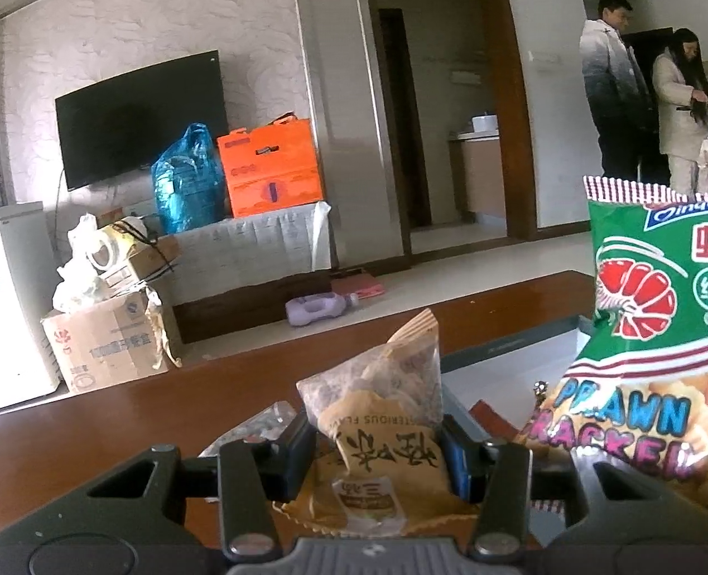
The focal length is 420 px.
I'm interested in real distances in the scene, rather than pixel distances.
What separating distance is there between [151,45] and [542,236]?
283.8 cm

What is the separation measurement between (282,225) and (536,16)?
2.389 m

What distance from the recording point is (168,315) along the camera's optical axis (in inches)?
63.01

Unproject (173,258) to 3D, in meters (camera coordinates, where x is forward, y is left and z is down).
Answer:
(1.582, 0.742, -0.129)

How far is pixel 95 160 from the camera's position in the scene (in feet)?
5.959

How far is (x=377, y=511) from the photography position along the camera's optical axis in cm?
10.7

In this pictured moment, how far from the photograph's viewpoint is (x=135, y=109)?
180.9 cm

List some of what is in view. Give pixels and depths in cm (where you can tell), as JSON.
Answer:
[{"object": "small clear packet", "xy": [259, 426]}, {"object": "brown table", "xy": [86, 448], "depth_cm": 34.5}, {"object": "small tan snack packet", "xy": [381, 420], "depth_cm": 11.9}]

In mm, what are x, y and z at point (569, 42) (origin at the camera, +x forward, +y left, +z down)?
(2400, -1585, -1902)

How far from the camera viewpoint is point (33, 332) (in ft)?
4.671

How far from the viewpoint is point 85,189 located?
1900mm

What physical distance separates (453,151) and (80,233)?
10.581ft

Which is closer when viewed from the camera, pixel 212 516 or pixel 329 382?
pixel 329 382

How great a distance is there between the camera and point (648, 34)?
269.4cm

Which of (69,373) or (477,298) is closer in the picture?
(477,298)

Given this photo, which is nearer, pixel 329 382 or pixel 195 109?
pixel 329 382

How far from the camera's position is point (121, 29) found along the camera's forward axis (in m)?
1.719

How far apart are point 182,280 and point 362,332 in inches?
58.80
